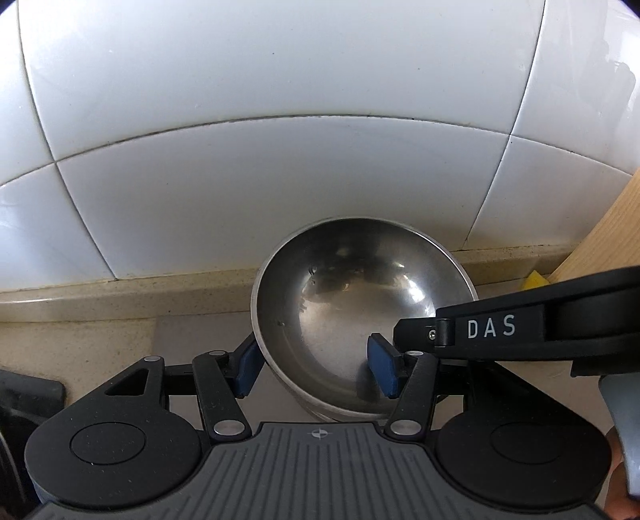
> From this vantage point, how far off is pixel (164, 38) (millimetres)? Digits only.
100
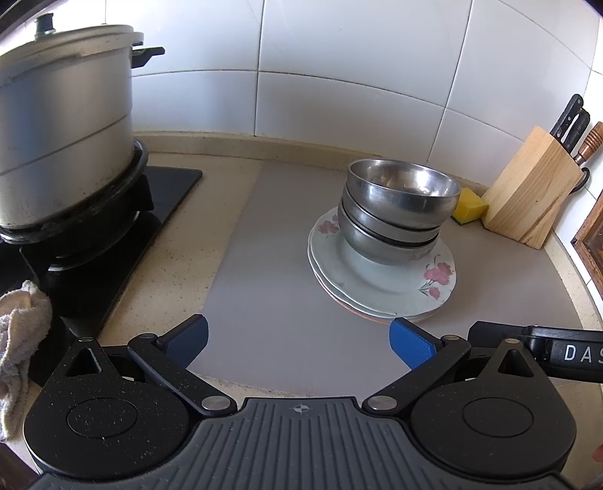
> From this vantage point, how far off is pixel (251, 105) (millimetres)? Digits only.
441
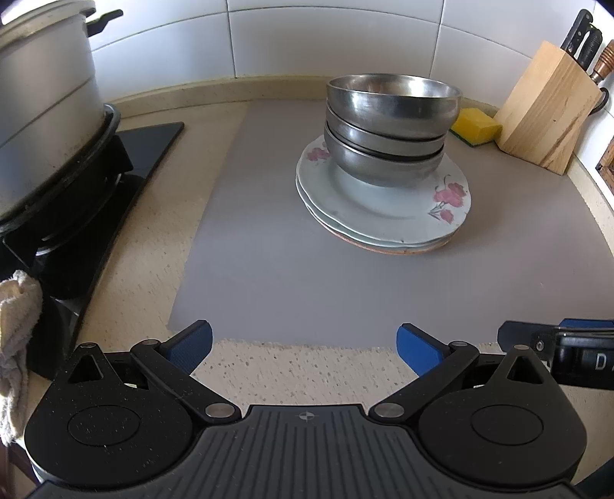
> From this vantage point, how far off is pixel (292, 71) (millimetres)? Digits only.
398
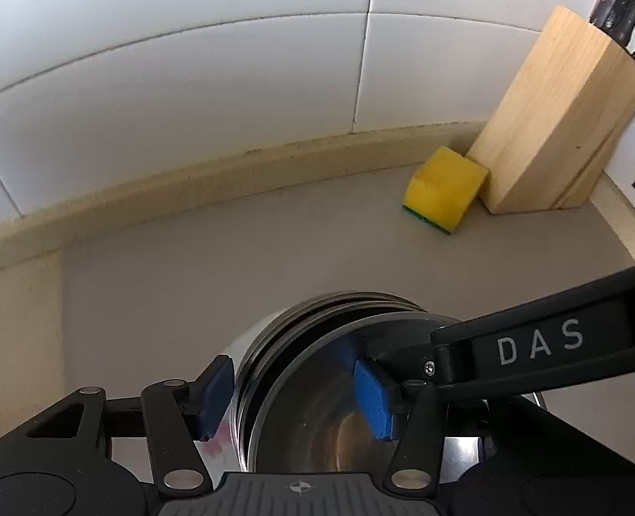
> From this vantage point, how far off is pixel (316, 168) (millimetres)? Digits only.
362
